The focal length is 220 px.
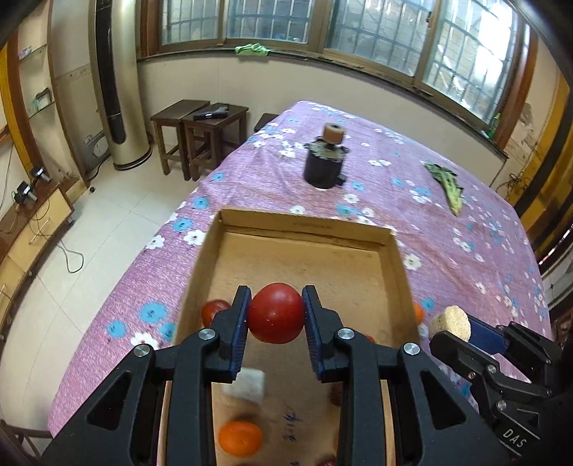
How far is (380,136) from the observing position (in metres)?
0.51

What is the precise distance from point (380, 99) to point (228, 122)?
883 millimetres

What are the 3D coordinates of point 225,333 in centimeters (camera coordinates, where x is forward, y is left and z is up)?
(8.0, 2.0, -3.9)

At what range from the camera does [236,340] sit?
7.8 cm

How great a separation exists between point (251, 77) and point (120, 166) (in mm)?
1264

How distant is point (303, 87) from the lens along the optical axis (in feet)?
3.52

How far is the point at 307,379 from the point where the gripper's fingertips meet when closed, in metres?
0.10

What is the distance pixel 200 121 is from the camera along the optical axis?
1.07 m

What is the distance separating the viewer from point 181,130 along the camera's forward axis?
1.14m

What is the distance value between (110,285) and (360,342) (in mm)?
1228

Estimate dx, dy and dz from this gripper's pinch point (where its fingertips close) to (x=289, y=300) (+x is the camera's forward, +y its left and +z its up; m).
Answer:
(-0.028, -0.007, 0.004)

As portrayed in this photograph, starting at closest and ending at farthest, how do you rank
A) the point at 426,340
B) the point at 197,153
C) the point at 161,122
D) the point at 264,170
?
the point at 426,340 → the point at 264,170 → the point at 161,122 → the point at 197,153

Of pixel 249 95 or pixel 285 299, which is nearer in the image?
pixel 285 299

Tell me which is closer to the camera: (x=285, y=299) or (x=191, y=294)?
(x=285, y=299)

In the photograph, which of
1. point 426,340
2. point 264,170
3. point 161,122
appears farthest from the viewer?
point 161,122

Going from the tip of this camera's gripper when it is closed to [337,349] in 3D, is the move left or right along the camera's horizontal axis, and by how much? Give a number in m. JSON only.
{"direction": "right", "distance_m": 0.024}

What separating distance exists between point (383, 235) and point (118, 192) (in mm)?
1700

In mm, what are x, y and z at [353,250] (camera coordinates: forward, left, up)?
(257, -94, -19)

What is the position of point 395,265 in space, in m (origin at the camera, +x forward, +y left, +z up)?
(0.221, -0.135, -0.034)

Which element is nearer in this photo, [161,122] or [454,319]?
[454,319]

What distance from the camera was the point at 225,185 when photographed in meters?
0.29

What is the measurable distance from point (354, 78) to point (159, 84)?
4.647 feet

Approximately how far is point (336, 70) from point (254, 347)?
1.31 meters

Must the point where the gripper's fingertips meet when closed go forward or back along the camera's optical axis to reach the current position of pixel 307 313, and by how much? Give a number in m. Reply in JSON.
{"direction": "back", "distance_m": 0.031}

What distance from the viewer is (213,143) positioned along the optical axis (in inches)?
45.57

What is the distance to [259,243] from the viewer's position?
0.25 m

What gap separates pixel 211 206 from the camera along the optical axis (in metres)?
0.27
